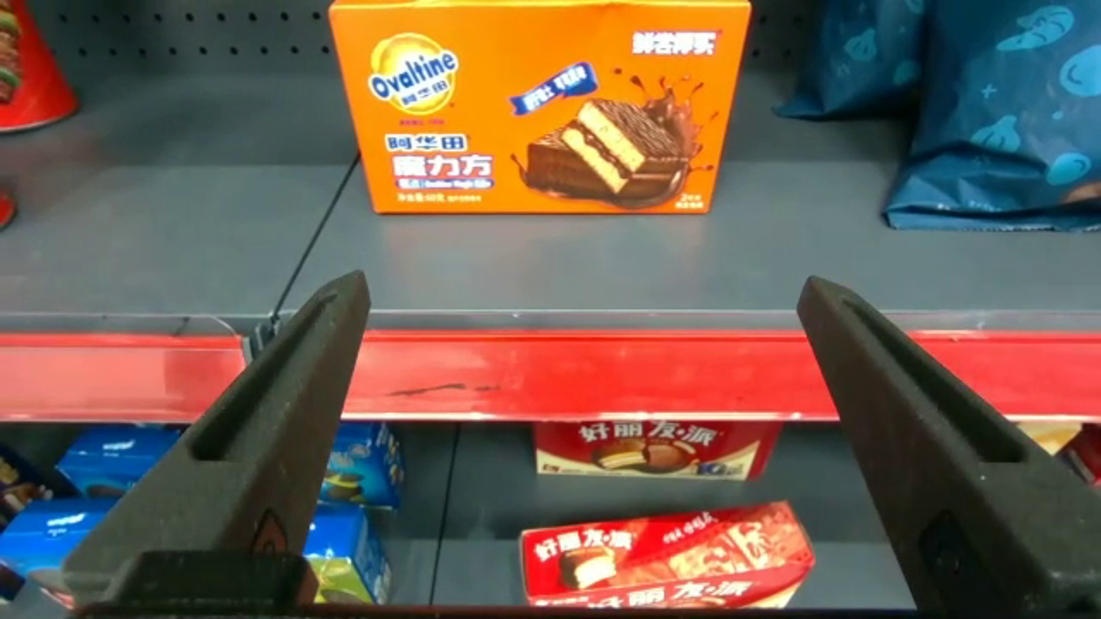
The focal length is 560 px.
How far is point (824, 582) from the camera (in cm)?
56.0
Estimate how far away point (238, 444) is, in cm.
7.9
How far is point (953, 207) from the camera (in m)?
0.28
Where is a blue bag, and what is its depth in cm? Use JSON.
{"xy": [1000, 171], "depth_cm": 27.3}
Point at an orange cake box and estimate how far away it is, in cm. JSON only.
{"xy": [541, 105], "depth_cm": 27.2}
